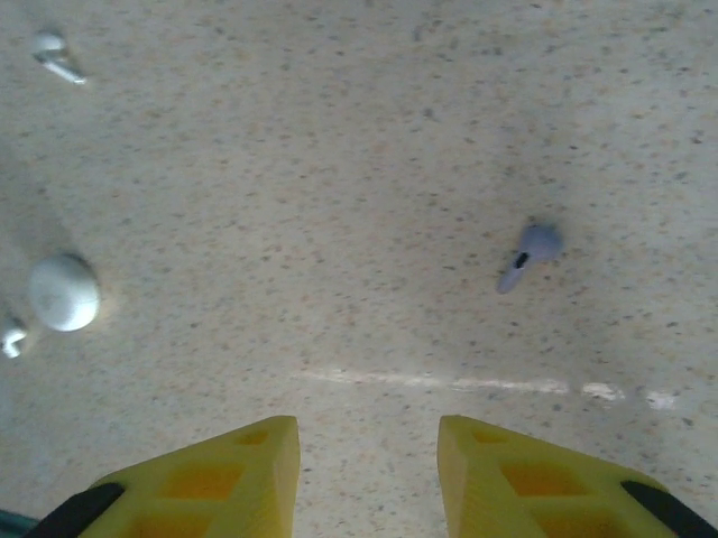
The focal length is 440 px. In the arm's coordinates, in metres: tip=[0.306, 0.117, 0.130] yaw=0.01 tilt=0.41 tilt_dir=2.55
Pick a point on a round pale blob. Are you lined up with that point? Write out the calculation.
Round pale blob: pixel (64, 291)
Spot straight below the gripper: (453, 290)
Gap right in the picture: about -0.235 m
Gap up in the picture: about -0.015 m
Picture right, in the arm's axes = (cos(yaw), sin(yaw)) = (cos(0.01), sin(0.01)) = (1.000, 0.010)
Picture up, in the arm's axes = (-sin(yaw), cos(yaw)) = (-0.010, 1.000)
Move = gap right * picture right + gap up * picture up = -0.235 * (1.000, 0.010) + (-0.015) * (-0.010, 1.000) = (-0.235, -0.017) m
Target = tip + move = (0.306, 0.117) + (-0.235, -0.017) = (0.071, 0.100) m
Length of the move = sqrt((-0.235)^2 + (-0.017)^2) = 0.236 m
Lined up (within 0.02 m)? 0.236 >= 0.02, so no
